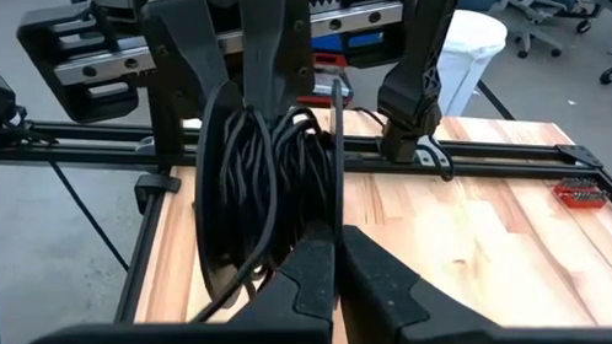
Prompt: Tell me: the point at column 357, row 317 or the point at column 411, row 192, which is nearer the camera?
Response: point at column 357, row 317

Prompt: Taking depth into account, what's the distance between the point at column 411, row 192 and the point at column 211, row 52? In mm, please. Number only.
Response: 527

Prompt: Along the viewing direction, how far away is the point at column 235, row 156? In mm, please. Number only.
Response: 111

Prompt: From the point at column 357, row 317, how far is the point at column 392, row 107? In mm, please. Number only.
Response: 542

Prompt: How long would a straight line from the point at column 235, row 156 to the point at column 390, row 161 be? In mm, please. Number only.
Response: 565

Prompt: Depth to the point at column 92, row 204, please. In mm, please. Number only.
Response: 1487

